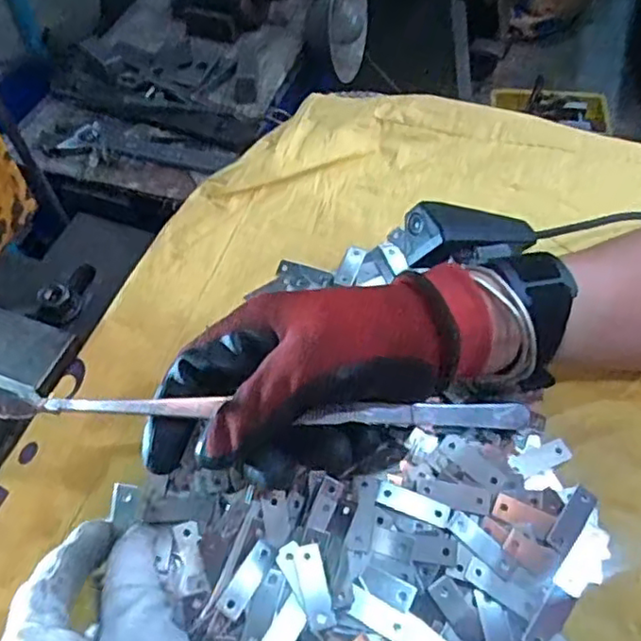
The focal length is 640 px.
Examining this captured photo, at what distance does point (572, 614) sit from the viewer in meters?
0.29

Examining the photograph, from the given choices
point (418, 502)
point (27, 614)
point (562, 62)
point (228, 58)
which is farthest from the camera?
point (562, 62)

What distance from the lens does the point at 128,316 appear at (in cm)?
39.0

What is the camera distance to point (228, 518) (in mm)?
314

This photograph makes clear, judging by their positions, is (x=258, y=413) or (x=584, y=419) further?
(x=584, y=419)

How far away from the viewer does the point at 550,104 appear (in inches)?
50.58

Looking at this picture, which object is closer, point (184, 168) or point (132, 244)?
point (132, 244)

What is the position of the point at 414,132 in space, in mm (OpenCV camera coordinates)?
(69, -138, 471)

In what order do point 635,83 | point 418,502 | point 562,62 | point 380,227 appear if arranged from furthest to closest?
1. point 562,62
2. point 635,83
3. point 380,227
4. point 418,502

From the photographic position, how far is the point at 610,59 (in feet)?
5.16

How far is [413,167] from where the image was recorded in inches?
17.86

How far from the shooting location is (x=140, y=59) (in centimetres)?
92.3

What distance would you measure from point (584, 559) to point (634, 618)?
30 mm

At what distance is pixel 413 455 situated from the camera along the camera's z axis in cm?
33.0

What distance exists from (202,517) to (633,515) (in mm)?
211

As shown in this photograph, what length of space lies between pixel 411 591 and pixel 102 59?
0.83 metres

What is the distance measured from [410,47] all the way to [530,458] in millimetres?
1196

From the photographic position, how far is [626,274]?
0.32 m

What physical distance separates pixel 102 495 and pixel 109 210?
53.3 cm

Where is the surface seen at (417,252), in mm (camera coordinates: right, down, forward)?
(51, -36, 339)

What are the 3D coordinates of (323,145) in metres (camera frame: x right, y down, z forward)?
(0.002, -0.126, 0.460)

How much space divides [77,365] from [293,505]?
15.5 centimetres

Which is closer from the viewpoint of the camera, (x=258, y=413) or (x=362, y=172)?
(x=258, y=413)
